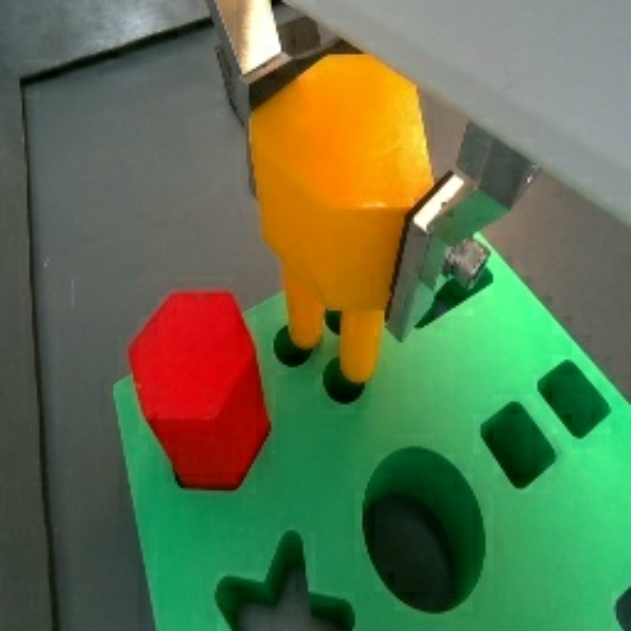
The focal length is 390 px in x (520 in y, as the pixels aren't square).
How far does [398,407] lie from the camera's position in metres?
0.194

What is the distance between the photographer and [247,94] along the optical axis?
0.135 metres

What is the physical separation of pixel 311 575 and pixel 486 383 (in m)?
0.113

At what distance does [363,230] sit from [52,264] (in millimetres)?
294

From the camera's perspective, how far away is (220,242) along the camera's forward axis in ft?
1.058

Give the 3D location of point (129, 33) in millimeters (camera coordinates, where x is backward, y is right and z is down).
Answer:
(-474, -222, -265)

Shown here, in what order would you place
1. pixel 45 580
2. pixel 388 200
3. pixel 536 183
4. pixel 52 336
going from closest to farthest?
1. pixel 388 200
2. pixel 45 580
3. pixel 52 336
4. pixel 536 183

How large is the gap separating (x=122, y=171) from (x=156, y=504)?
0.283m

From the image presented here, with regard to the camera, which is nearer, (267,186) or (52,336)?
(267,186)

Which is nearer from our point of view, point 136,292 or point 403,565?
point 403,565

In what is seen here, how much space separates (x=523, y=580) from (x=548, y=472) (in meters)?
0.041

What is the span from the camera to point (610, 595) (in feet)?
0.503

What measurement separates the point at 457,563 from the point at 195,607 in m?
0.129

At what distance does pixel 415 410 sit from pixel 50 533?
20.9 cm

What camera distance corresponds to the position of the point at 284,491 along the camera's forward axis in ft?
0.578

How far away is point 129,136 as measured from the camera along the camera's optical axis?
1.308ft

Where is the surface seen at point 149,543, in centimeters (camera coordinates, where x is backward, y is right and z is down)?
(-16.7, -6.9, 7.4)

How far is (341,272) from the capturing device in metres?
0.142

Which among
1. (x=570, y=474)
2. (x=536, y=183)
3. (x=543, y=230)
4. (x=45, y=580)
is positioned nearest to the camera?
(x=570, y=474)

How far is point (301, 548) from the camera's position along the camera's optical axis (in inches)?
6.92

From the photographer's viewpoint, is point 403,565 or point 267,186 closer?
point 267,186

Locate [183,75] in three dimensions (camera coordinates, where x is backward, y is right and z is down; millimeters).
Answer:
(-455, -148, -216)

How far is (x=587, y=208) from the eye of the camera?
1.090 ft
